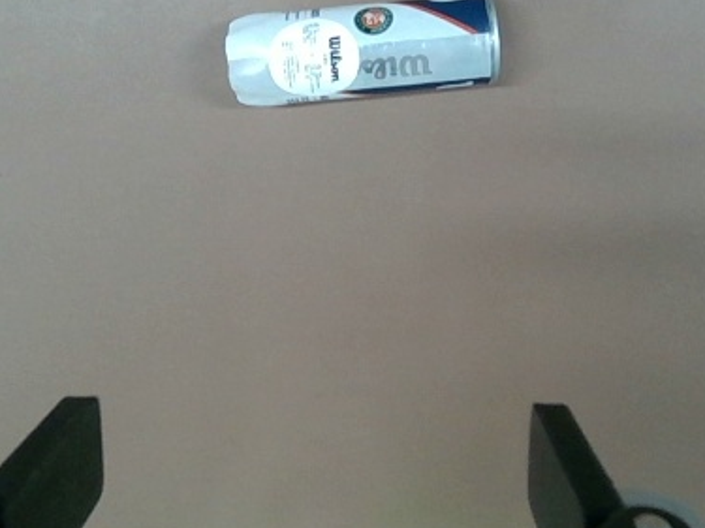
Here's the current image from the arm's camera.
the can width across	0.073 metres
